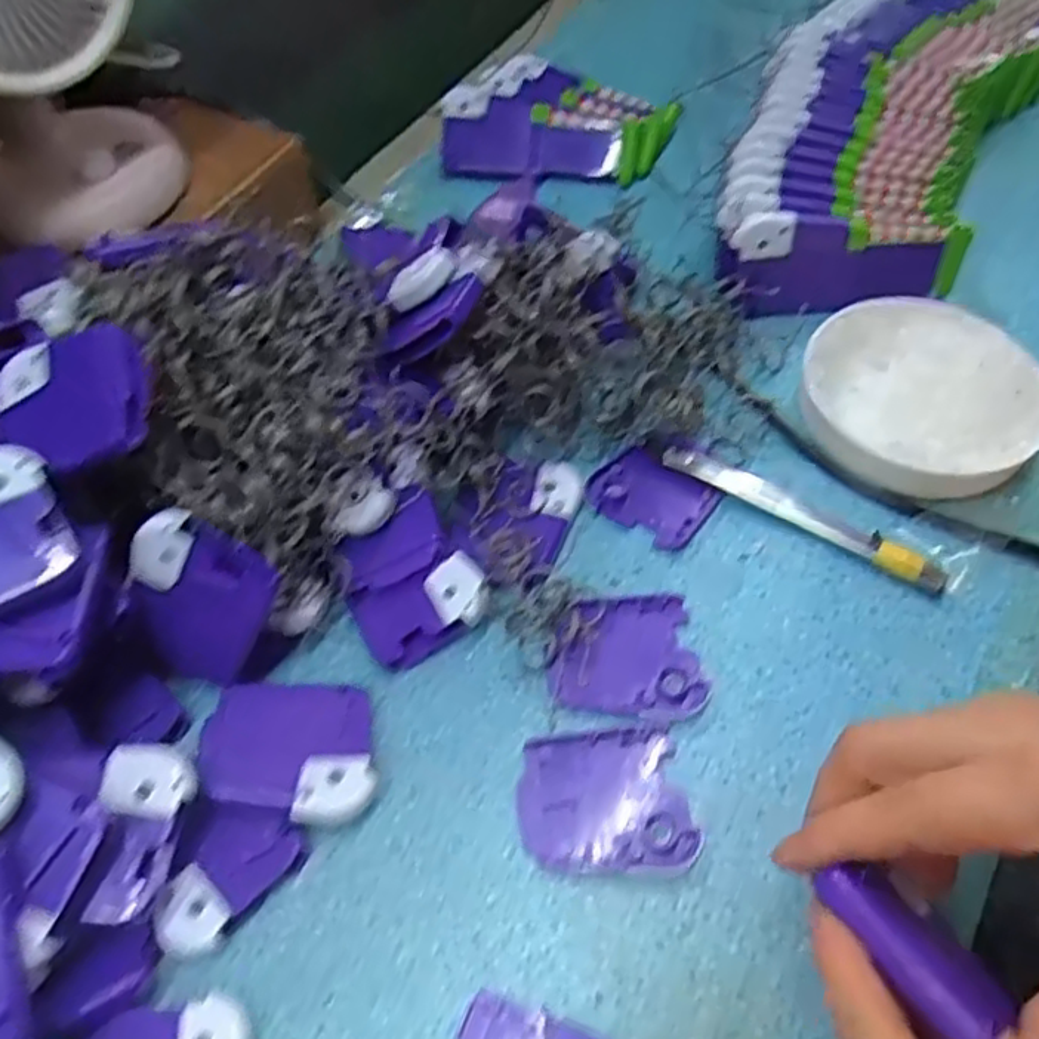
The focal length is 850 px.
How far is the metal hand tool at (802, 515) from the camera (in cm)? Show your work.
Edge pixels: (664, 451), (946, 582)
Actual span across the view ~ 13.6 cm
Span in the image = sqrt((946 - 664)**2 + (582 - 451)**2) = 311 px
Distance = focal length * actual span / span in the image = 850 * 13.6 / 311 = 37.2 cm
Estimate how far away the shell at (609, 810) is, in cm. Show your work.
Edge pixels: (519, 830), (700, 830)
Actual span across the view ~ 6.6 cm
Span in the image = 700 - 519 = 181 px
Distance = focal length * actual span / span in the image = 850 * 6.6 / 181 = 31.0 cm
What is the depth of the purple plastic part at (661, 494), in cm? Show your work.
Edge pixels: (600, 468), (700, 528)
Actual span across the view ~ 5.3 cm
Span in the image = sqrt((700 - 600)**2 + (528 - 468)**2) = 117 px
Distance = focal length * actual span / span in the image = 850 * 5.3 / 117 = 38.5 cm
